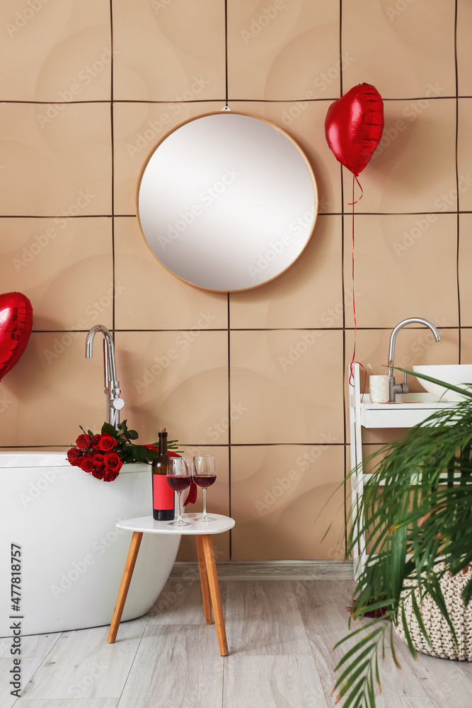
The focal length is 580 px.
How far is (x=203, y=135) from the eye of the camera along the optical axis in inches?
97.0

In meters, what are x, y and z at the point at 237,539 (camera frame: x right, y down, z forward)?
(0.01, 0.80, 2.48)

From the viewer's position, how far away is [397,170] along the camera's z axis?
2498 millimetres

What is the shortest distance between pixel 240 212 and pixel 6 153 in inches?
41.4

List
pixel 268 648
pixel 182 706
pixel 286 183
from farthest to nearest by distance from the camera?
pixel 286 183 → pixel 268 648 → pixel 182 706

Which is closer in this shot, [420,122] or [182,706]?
[182,706]

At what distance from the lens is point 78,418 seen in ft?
8.18

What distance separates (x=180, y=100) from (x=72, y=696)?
224 centimetres

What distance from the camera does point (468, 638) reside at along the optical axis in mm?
1717

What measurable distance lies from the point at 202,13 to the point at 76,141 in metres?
0.78

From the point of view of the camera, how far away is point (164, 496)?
1.88 meters

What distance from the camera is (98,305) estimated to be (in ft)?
8.22

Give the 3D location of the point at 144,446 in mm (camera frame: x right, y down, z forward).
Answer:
(-330, 331, 2066)

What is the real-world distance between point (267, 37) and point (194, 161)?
619 millimetres

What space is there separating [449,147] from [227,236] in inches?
40.8

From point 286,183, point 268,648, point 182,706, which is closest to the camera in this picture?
point 182,706

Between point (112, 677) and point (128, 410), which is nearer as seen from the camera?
point (112, 677)

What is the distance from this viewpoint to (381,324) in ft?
8.20

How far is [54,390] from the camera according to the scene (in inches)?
98.2

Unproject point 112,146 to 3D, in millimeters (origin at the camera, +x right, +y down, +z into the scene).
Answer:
(-538, -899, 2506)

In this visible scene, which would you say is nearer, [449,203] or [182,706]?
[182,706]

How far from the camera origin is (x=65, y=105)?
2506 millimetres

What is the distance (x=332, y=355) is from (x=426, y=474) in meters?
1.65
